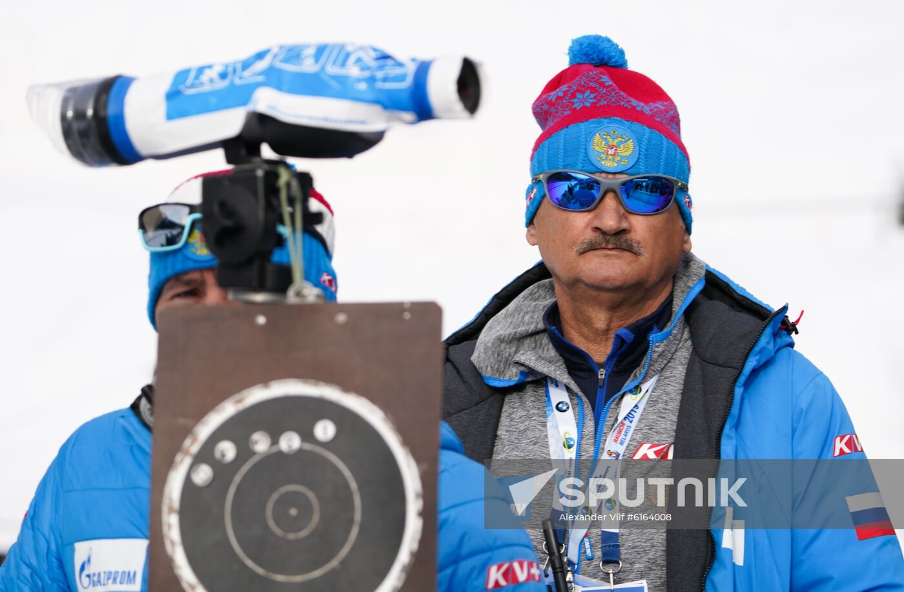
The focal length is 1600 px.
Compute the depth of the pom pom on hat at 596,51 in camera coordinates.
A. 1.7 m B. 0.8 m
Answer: A
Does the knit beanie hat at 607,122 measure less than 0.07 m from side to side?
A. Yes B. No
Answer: B
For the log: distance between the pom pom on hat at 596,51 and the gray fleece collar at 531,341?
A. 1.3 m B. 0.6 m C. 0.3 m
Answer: C
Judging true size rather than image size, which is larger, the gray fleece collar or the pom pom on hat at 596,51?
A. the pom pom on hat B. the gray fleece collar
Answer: B
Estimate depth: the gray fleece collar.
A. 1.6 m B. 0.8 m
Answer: A
